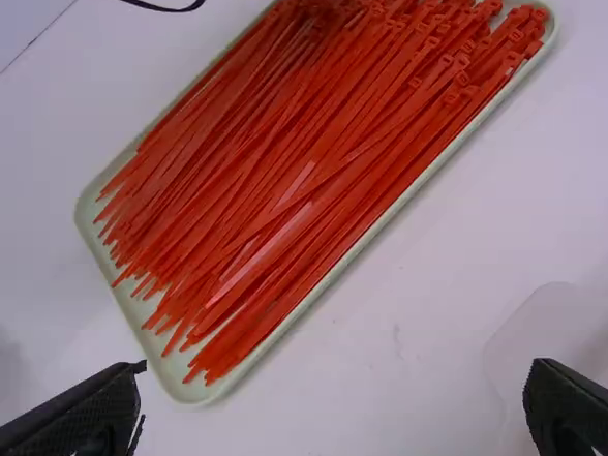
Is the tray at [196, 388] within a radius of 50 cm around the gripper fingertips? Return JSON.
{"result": true}
